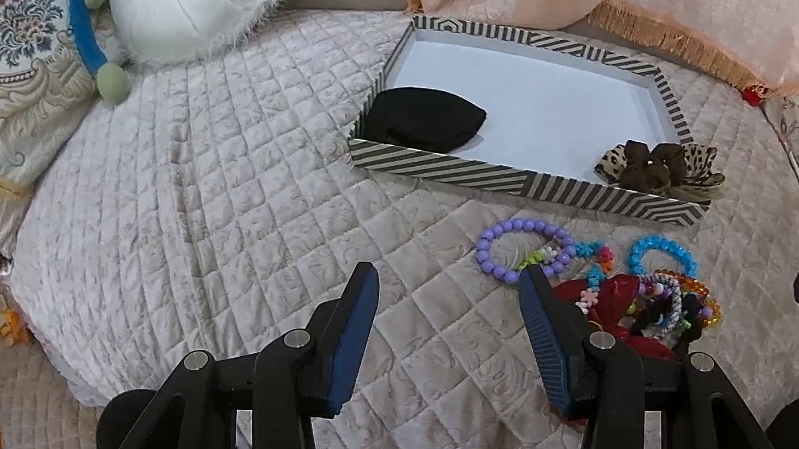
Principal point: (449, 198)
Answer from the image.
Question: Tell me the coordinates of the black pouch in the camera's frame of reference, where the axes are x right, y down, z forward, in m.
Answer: (-0.019, -0.060, 0.291)

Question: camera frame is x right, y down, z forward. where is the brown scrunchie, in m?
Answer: (0.176, -0.022, 0.271)

